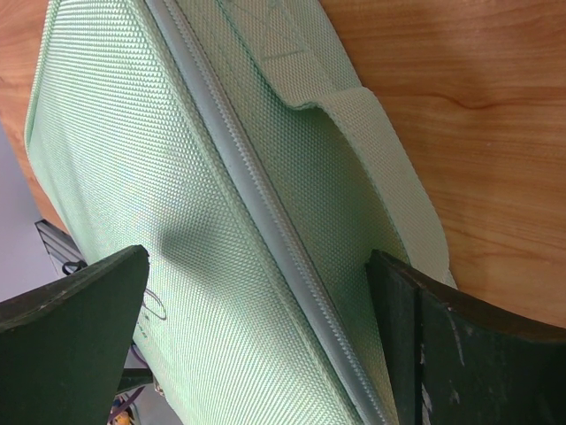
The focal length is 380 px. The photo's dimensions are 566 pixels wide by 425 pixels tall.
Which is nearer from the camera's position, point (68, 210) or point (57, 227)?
point (68, 210)

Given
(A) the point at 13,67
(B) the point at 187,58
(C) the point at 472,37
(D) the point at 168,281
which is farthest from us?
(A) the point at 13,67

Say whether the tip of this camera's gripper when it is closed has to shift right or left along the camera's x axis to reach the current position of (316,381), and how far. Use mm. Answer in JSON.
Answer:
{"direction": "right", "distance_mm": 22}

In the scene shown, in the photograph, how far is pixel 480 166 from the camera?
0.526ft

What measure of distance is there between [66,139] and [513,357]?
20.5cm

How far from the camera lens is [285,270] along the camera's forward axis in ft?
0.39

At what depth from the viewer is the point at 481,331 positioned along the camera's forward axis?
70 millimetres

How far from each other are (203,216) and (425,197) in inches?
3.55

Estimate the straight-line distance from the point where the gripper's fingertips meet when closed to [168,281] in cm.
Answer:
4.4

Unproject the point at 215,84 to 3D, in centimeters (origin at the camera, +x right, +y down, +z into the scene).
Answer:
(-2.1, -3.9, 11.5)

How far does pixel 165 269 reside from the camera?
0.16 m

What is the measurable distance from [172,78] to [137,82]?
0.064ft

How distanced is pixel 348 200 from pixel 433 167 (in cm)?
6.2

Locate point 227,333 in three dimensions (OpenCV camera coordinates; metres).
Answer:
(-0.022, 0.047, 0.148)

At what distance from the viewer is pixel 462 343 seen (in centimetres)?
7.5

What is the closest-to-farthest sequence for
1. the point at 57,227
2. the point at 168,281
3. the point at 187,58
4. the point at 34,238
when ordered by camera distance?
the point at 187,58, the point at 168,281, the point at 57,227, the point at 34,238

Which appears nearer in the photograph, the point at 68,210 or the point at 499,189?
the point at 499,189

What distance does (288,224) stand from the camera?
0.12m

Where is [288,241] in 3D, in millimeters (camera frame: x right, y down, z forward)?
(2, 9, 118)

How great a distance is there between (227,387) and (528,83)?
169 millimetres

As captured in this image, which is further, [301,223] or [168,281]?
[168,281]

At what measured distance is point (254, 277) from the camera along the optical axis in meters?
0.13

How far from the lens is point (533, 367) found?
5.5cm

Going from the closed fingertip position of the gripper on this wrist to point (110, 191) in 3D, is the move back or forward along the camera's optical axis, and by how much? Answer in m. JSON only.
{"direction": "forward", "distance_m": 0.025}

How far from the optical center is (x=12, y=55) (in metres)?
0.47

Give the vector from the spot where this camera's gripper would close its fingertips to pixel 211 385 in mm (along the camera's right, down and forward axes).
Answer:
(-23, 64, 27)

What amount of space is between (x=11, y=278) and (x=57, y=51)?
2.582ft
